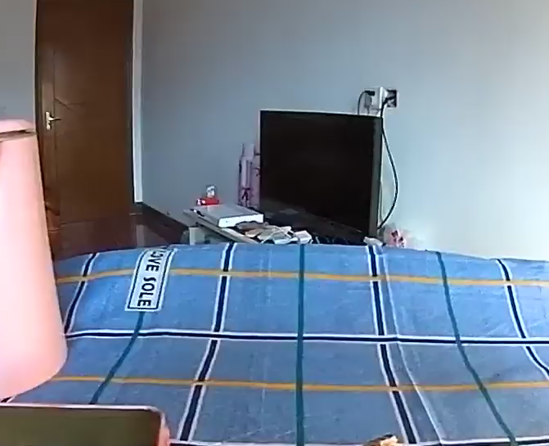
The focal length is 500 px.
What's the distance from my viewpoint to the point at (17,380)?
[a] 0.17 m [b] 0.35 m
[b] 0.35 m
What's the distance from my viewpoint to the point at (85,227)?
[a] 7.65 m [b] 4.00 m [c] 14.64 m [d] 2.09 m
[b] 4.00 m
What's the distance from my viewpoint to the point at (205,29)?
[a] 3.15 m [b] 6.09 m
[a] 3.15 m
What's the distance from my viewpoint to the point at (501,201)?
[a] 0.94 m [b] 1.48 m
[b] 1.48 m
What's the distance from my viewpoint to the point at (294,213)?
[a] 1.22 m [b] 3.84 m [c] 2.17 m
[c] 2.17 m
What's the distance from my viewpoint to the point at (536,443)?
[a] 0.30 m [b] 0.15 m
[a] 0.30 m
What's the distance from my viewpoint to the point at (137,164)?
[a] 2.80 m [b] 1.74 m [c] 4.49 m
[c] 4.49 m
